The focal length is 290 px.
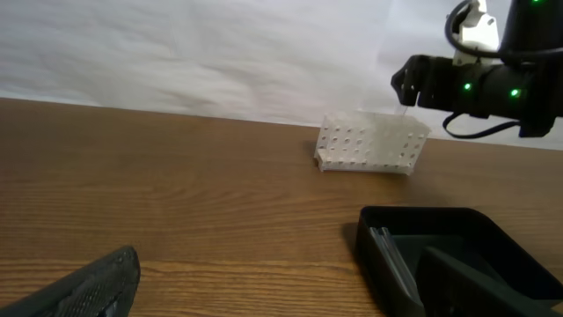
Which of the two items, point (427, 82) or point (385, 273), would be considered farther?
point (427, 82)

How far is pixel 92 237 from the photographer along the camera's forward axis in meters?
0.309

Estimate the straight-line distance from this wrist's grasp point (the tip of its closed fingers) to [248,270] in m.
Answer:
0.223

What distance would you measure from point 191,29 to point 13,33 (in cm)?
31.8

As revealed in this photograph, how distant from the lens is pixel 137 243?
312mm

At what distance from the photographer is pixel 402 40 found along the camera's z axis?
0.590 meters

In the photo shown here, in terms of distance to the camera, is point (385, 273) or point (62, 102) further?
point (62, 102)

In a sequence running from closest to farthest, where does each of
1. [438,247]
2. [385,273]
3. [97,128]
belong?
[385,273] < [438,247] < [97,128]

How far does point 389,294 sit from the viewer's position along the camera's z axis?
0.913 ft

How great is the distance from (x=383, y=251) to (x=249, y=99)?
433 mm

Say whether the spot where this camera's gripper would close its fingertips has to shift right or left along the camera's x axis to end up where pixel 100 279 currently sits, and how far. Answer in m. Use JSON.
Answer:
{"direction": "left", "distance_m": 0.049}

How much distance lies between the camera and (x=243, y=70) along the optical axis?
23.30 inches

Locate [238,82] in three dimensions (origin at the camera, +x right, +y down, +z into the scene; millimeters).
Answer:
(-77, -163, 603)

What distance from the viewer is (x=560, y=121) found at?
0.731 m

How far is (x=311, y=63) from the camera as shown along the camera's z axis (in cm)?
59.6

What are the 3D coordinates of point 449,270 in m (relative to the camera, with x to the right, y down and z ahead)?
(0.048, 0.031, 0.078)

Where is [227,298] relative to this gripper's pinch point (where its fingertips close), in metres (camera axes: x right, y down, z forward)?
(-0.046, 0.097, 0.176)

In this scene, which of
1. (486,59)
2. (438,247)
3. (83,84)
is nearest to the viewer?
(486,59)

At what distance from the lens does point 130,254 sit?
94mm

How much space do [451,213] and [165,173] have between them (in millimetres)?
407

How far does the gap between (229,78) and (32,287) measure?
463mm

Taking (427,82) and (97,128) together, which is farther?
(97,128)

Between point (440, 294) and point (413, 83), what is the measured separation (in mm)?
358

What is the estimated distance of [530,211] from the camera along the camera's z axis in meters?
0.486

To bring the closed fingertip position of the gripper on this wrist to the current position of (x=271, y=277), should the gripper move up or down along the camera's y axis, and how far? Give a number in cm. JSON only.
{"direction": "down", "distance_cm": 8.9}

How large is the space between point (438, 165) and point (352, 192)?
258 millimetres

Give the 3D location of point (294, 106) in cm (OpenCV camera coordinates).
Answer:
(4.3, -11.9, 64.1)
